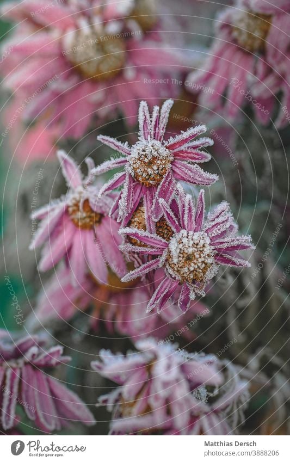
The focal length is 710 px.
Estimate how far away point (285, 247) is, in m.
0.24
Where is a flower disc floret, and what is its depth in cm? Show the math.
Pixel: (96, 55)
Endpoints: (70, 47), (124, 63)
Span in the image = sqrt((124 - 70)**2 + (63 - 47)**2) = 56 px
Physical span ~ 1.8 cm
Depth = focal length * physical span / span in the image = 710 * 1.8 / 56 = 22.8 cm
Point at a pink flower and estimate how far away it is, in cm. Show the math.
Pixel: (110, 308)
Endpoints: (38, 297), (205, 315)
Span in the image = sqrt((205 - 38)**2 + (315 - 297)**2) = 168 px
Physical span ~ 5.4 cm
Depth = focal length * physical span / span in the image = 710 * 5.4 / 168 = 22.8 cm
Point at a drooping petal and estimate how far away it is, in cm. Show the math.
Pixel: (44, 402)
Endpoints: (37, 370), (50, 431)
Span in the image = sqrt((50 - 37)**2 + (431 - 370)**2) = 62 px
Physical span ~ 2.0 cm
Depth = focal length * physical span / span in the image = 710 * 2.0 / 62 = 22.9 cm
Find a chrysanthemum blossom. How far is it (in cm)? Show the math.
Pixel: (171, 392)
Endpoints: (92, 367), (245, 402)
Span in the image = sqrt((245 - 92)**2 + (402 - 367)**2) = 157 px
Physical span ~ 5.1 cm
Depth = focal length * physical span / span in the image = 710 * 5.1 / 157 = 23.1 cm
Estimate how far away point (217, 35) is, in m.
0.23
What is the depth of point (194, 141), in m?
0.22
